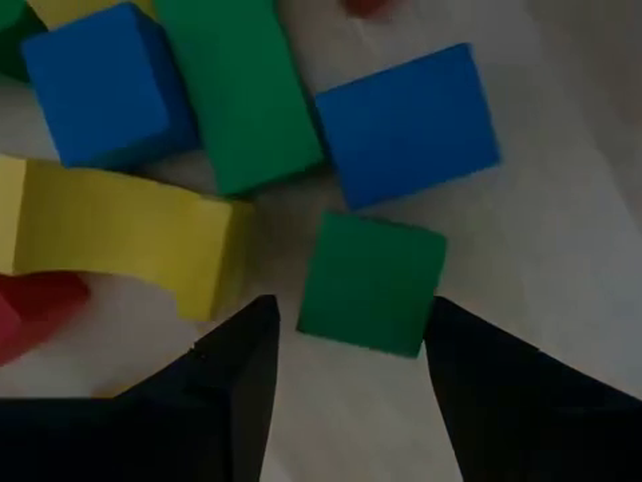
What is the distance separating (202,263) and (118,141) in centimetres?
3.5

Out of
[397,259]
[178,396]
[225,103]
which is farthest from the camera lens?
[225,103]

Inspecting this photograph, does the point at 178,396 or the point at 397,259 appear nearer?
the point at 178,396

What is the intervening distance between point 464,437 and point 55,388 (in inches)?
4.88

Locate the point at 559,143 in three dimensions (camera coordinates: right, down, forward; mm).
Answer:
(64, -26, 117)

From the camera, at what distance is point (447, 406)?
92mm

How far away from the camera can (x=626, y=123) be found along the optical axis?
4.54 inches

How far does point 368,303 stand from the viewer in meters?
0.089

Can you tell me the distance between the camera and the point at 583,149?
0.117 m

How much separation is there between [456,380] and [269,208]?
6.9cm

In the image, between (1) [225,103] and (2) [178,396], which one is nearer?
(2) [178,396]

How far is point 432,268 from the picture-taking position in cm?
8.8

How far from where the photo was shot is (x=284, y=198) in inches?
4.98

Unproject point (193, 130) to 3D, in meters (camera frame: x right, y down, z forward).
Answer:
(-0.032, -0.028, 0.108)

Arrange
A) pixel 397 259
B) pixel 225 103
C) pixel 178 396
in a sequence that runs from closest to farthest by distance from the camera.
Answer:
pixel 178 396
pixel 397 259
pixel 225 103

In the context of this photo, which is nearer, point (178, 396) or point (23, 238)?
point (178, 396)

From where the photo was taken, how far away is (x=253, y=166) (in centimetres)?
11.0

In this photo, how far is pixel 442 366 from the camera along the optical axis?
93 millimetres

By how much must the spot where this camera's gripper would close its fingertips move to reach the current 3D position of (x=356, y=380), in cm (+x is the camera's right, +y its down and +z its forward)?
(0.3, 2.3, 2.0)

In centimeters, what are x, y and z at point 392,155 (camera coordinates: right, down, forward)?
(1.5, -1.8, 9.1)

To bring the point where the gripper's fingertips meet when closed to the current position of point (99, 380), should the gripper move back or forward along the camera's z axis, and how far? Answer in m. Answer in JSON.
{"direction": "forward", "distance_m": 0.023}

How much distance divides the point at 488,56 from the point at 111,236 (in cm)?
11.1

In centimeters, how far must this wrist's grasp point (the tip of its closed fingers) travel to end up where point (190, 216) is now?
4.8

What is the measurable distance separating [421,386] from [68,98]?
12.0 cm

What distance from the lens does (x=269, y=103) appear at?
0.353ft

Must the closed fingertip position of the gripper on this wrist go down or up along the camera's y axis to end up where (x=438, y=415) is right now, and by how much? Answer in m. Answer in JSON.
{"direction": "down", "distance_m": 0.033}
